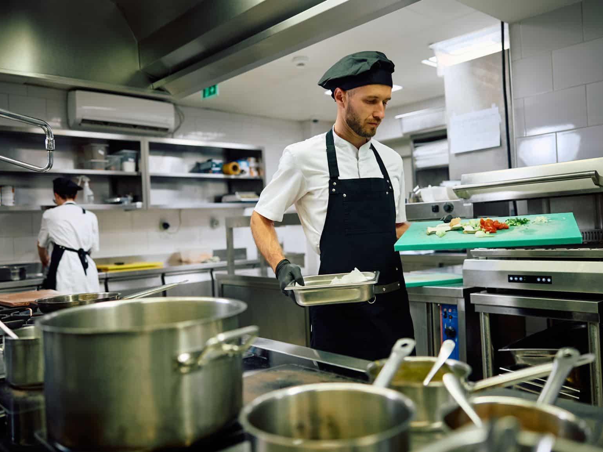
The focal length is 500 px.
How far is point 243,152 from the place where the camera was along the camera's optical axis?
6372 millimetres

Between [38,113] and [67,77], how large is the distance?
337 centimetres

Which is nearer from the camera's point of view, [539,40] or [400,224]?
[400,224]

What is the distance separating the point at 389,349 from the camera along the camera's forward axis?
5.90 ft

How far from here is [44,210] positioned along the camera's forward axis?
15.7ft

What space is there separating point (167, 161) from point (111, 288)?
176 centimetres

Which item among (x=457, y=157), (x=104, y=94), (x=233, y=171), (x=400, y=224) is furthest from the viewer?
(x=233, y=171)

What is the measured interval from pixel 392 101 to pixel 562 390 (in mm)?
4882

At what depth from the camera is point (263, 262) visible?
4.08 metres

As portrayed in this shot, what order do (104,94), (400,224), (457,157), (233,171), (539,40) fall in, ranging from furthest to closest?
(233,171)
(104,94)
(457,157)
(539,40)
(400,224)

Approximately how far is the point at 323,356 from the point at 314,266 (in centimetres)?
487

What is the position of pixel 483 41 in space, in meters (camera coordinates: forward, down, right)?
(3.54, -1.32, 1.30)

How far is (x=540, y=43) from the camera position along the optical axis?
3010 millimetres

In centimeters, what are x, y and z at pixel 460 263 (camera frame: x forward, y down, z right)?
(363, 28, 116)

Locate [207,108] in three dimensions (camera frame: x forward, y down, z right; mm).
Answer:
(6153, -1459, -1165)

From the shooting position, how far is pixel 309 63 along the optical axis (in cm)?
448

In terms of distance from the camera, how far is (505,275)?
2191 millimetres

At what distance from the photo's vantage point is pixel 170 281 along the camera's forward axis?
5154mm

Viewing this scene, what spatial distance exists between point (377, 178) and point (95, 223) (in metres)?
3.44

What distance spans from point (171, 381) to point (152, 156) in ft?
18.0

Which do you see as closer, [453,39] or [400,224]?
[400,224]

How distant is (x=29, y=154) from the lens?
491 cm

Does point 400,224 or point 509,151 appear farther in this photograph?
point 509,151
